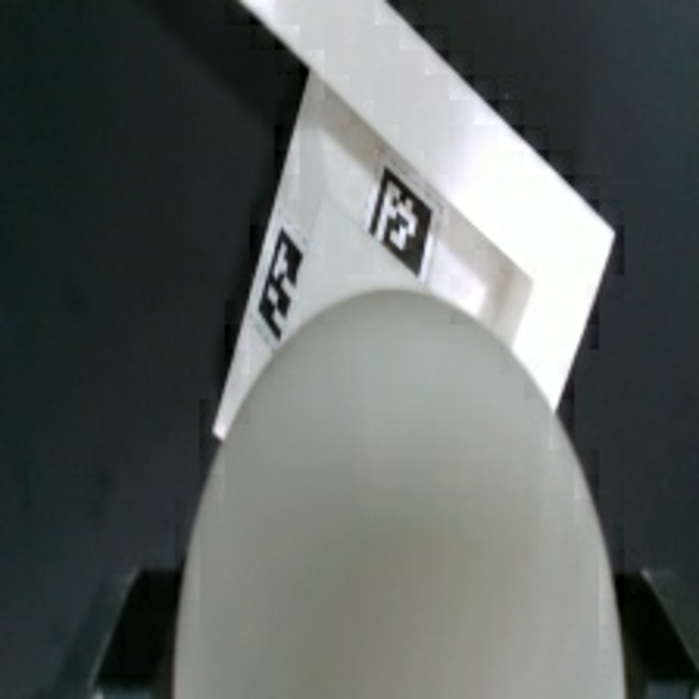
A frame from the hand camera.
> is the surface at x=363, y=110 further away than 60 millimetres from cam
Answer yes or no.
yes
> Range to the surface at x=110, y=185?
190 millimetres
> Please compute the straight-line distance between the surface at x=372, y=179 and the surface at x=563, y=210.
65 millimetres
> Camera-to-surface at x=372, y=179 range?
177 millimetres
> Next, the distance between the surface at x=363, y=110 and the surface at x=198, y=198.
72 millimetres
